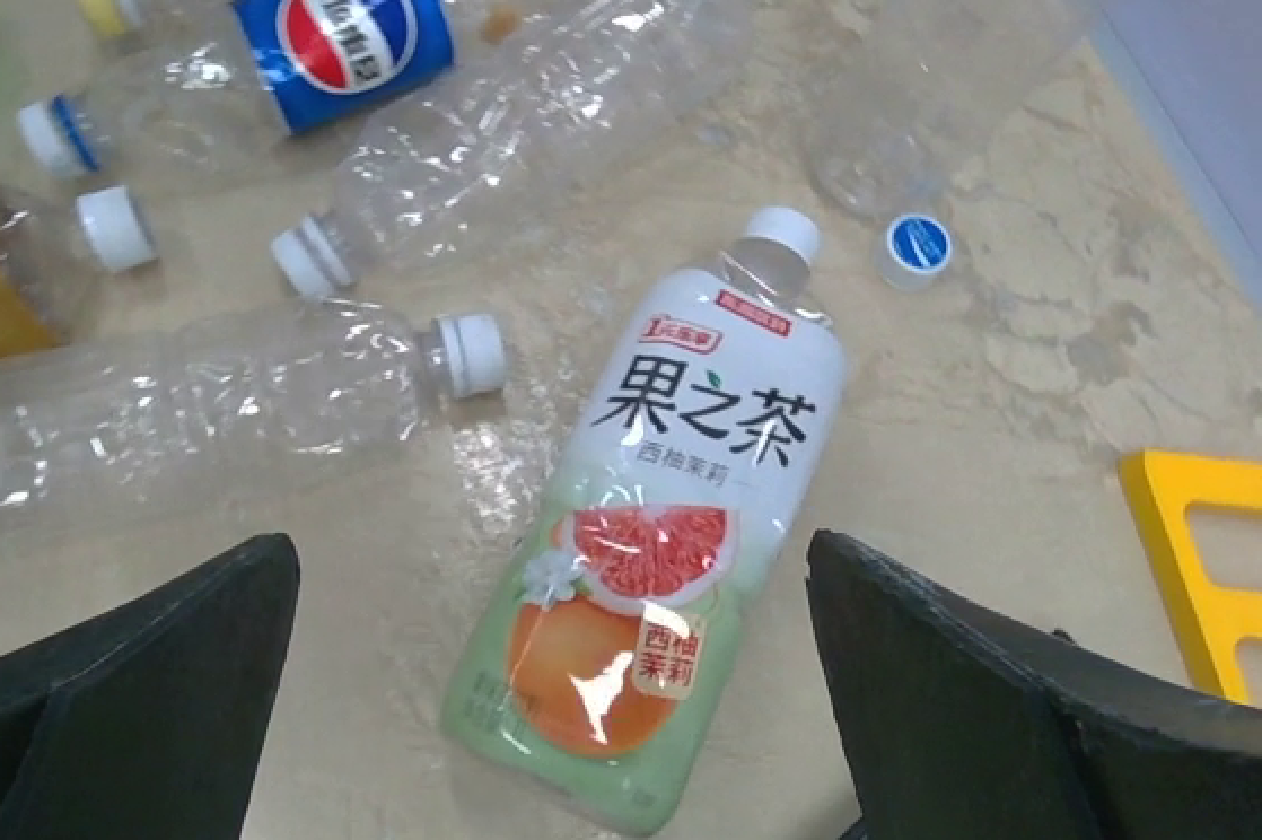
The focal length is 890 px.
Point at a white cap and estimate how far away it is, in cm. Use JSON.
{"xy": [913, 254], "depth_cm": 37.8}
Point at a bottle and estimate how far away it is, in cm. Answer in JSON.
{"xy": [588, 683], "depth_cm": 25.4}
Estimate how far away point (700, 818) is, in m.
0.322
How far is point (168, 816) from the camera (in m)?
0.102
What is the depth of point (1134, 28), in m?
0.442
